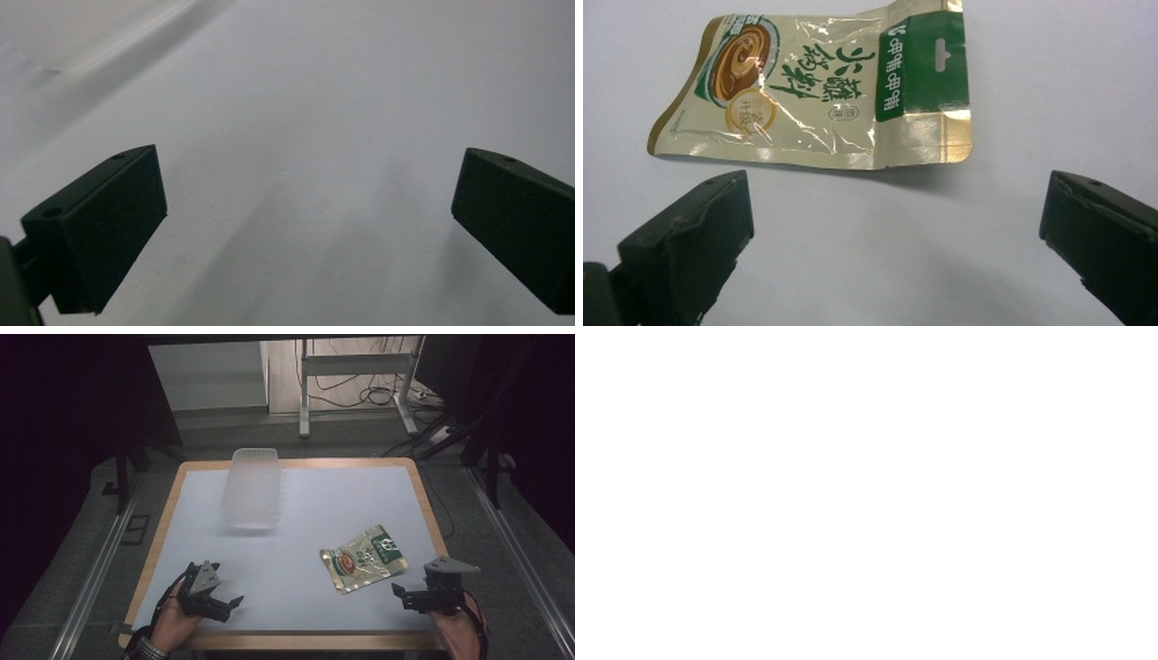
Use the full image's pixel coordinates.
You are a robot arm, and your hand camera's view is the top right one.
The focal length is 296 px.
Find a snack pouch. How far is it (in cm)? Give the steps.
Location: (819, 95)
Opposite edges: (674, 100), (967, 79)
Size in the image = √((967 - 674)² + (100 - 79)²) = 294 px
True size ≈ 17.6 cm
Distance from the camera = focal length × true size / size in the image = 296 × 17.6 / 294 = 17.7 cm
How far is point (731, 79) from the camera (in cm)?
17.6
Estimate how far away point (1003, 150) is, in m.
0.168
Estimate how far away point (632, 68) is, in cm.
21.3
